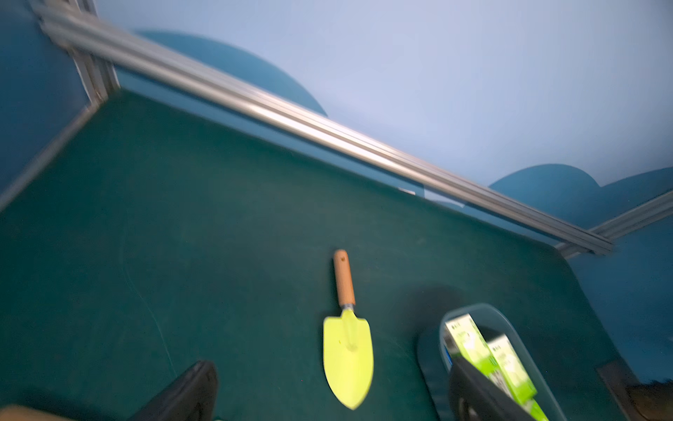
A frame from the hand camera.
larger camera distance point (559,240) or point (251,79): Point (559,240)
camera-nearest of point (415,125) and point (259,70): Point (259,70)
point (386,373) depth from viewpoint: 0.310 m
